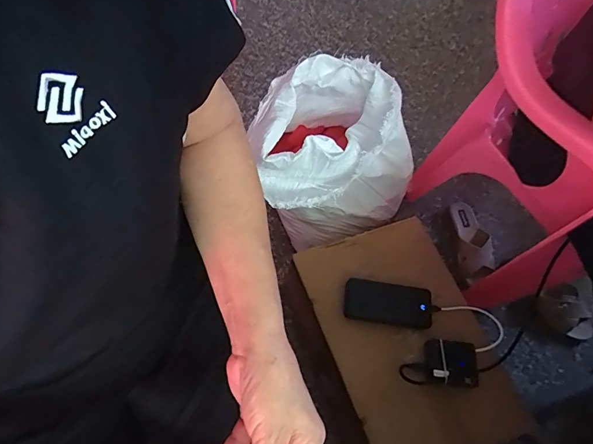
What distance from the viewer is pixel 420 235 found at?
2.665ft

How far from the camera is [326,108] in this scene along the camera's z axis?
2.834 ft

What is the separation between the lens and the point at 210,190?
0.341 metres

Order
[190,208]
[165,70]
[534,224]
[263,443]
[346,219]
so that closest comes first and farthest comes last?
[165,70] → [263,443] → [190,208] → [346,219] → [534,224]

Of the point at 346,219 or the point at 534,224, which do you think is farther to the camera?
the point at 534,224

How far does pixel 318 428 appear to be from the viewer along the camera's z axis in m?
0.294

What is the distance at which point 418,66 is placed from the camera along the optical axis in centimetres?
132.6

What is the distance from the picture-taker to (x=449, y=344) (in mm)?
703

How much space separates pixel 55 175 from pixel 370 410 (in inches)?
25.74

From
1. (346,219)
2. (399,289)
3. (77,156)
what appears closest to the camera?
(77,156)

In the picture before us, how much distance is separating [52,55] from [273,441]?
0.266 m

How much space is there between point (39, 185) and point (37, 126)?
2.9 centimetres

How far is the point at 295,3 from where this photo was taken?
1.374 metres

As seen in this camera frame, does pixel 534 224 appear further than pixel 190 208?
Yes

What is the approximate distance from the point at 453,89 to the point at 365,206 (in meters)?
0.688

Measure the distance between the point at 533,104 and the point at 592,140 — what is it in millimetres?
90

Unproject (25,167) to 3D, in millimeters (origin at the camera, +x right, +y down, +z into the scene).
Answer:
(-128, -26, 177)

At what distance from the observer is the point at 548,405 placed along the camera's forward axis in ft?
2.837

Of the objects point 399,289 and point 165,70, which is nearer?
point 165,70

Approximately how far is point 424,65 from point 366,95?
67.0 centimetres

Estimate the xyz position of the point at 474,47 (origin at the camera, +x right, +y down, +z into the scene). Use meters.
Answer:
(0.686, -0.676, 1.557)

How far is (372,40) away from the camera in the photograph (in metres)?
1.306

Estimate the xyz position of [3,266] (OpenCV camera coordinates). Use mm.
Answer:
(-152, 23, 193)
